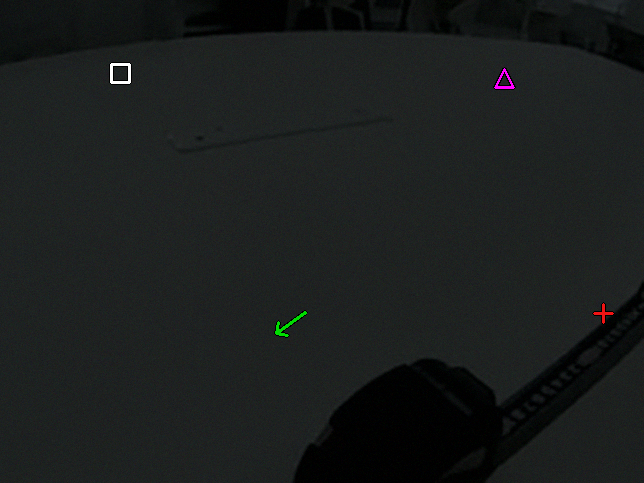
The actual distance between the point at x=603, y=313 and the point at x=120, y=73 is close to 78.7 cm.
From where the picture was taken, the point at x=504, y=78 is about 102.7 cm away.
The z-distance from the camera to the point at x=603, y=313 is 35.7 cm.
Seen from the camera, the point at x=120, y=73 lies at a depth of 80.5 cm.
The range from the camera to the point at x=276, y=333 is 31.9 cm.
